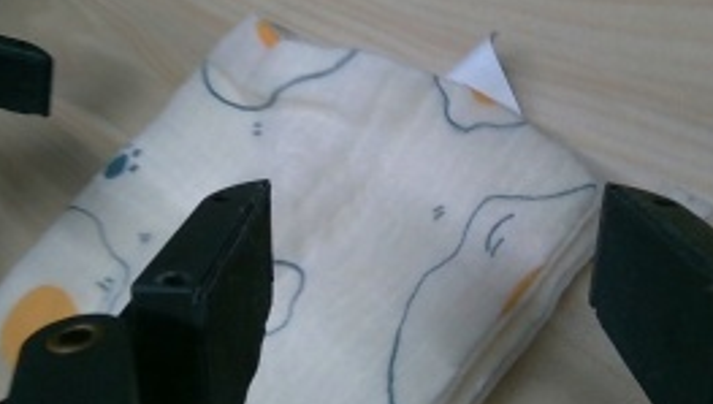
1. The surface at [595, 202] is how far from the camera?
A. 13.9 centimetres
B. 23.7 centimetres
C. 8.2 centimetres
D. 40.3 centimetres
A
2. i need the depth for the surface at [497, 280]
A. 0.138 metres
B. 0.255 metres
A
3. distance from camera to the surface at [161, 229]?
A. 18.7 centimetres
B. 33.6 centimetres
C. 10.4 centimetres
A
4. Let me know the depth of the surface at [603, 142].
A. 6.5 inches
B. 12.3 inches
A
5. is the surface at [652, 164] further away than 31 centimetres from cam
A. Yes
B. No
B
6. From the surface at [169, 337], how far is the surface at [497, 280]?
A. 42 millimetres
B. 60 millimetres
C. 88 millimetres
C
